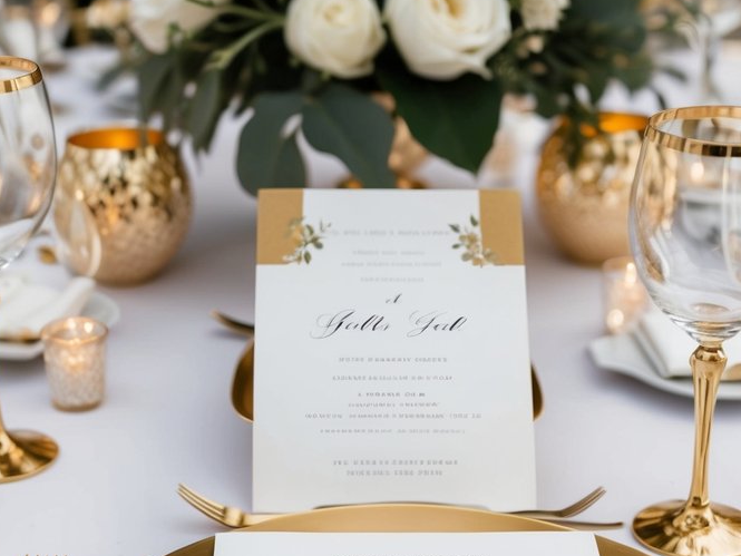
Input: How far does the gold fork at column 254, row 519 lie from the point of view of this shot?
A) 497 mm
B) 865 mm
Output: B) 865 mm
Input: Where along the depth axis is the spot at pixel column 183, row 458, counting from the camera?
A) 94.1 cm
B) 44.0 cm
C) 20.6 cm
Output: A) 94.1 cm
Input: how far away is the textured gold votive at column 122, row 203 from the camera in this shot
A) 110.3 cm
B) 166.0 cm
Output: A) 110.3 cm
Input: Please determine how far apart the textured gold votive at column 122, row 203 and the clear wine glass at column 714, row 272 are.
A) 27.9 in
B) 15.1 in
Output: B) 15.1 in
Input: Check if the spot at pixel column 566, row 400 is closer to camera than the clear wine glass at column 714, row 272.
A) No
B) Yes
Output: A) No
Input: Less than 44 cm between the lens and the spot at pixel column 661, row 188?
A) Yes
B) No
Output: B) No
